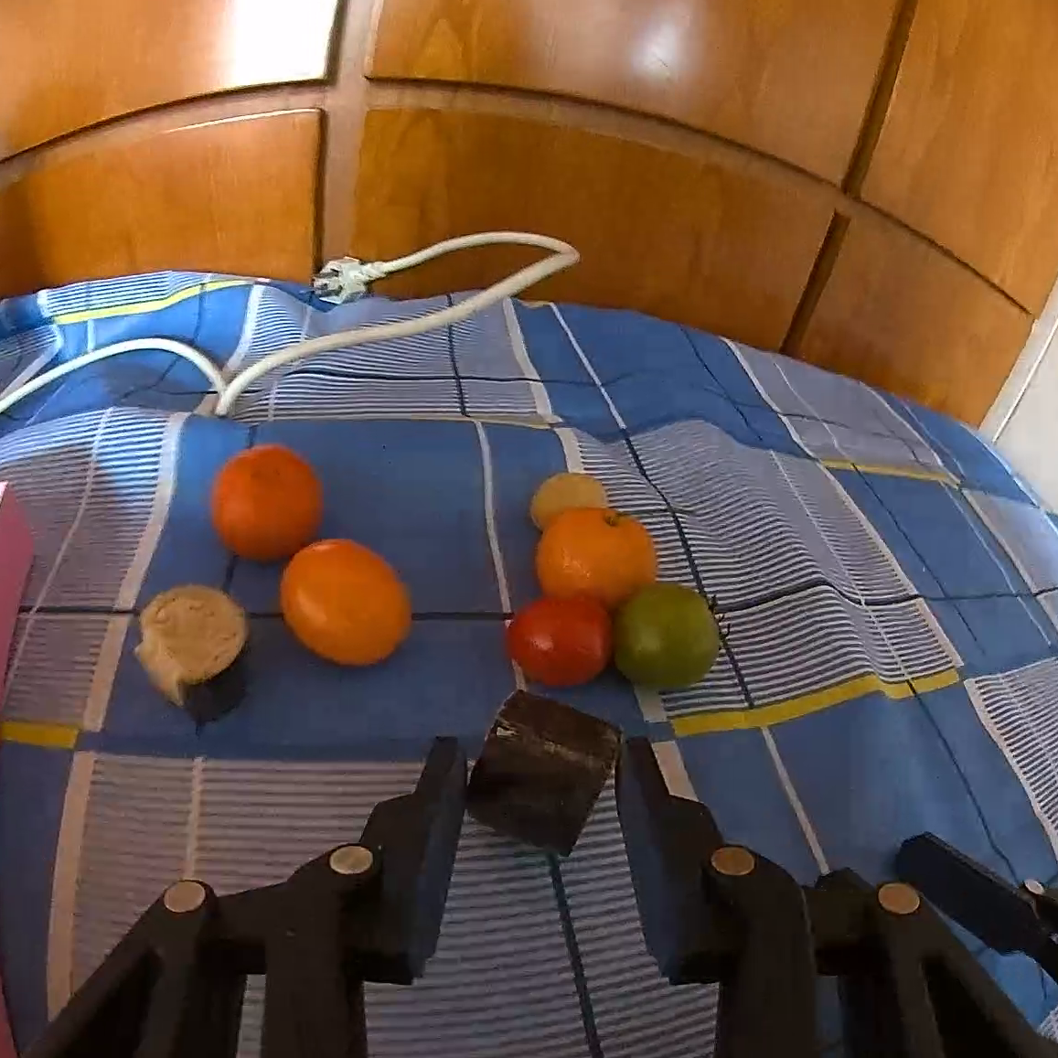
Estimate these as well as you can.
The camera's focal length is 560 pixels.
[request] In the picture, is the similar tan-topped chunk near x=196, y=649 further left or further right than the red tomato near x=559, y=640?
[reply] Left.
[request] What camera-frame translation would place the green fruit near x=666, y=635 exactly where the red tomato near x=559, y=640 is (left/right, up/down, forward/back)?
[reply] 32 millimetres left, then 1 millimetre down, then 2 millimetres back.
[request] which direction does the similar tan-topped chunk near x=196, y=649 need to be dragged to reach the dark brown chunk near x=543, y=782, right or left?
[reply] Right.
[request] In image coordinates, must the dark brown chunk near x=543, y=782 move up or down to reach the blue checked cloth near x=863, y=608?
[reply] Up.
[request] i want the red tomato near x=559, y=640 where the plug near x=342, y=281 is. how far left/right, up/down and forward/back in camera terms?
[reply] 135 millimetres left, then 223 millimetres up, then 147 millimetres forward.
[request] Would the robot find the dark brown chunk near x=543, y=782 too wide for its fingers, which open to 10 millimetres? Yes or no?
[reply] Yes.
